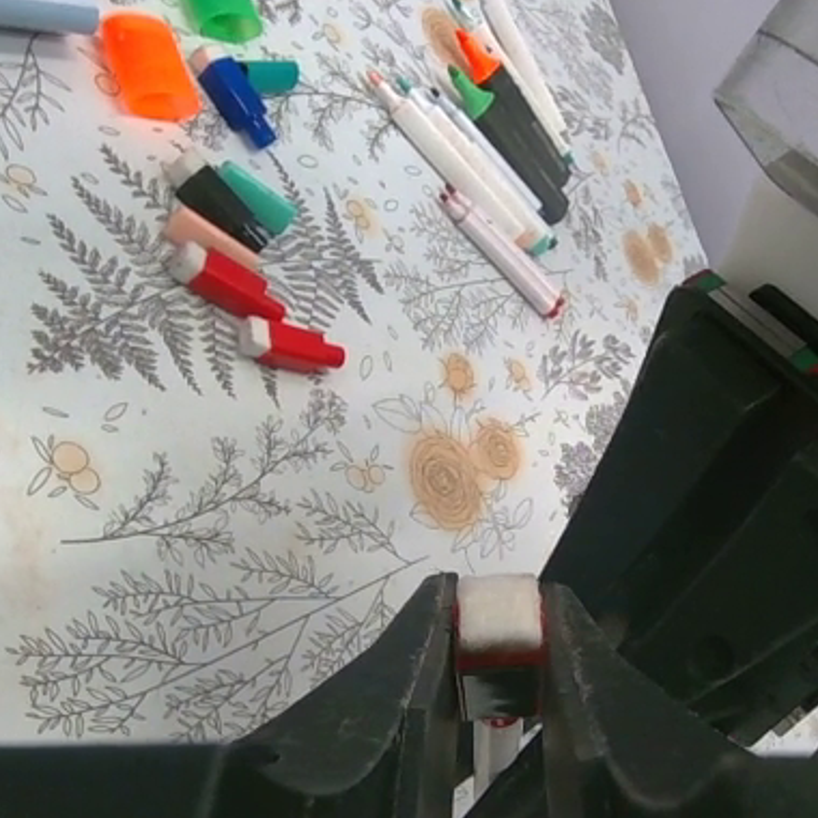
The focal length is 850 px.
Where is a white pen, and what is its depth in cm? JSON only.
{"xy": [517, 268], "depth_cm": 43.1}
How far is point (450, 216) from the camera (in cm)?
41.6
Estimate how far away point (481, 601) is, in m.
0.117
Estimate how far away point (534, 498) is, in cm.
40.1
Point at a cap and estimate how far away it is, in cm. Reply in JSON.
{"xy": [145, 61], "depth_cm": 28.8}
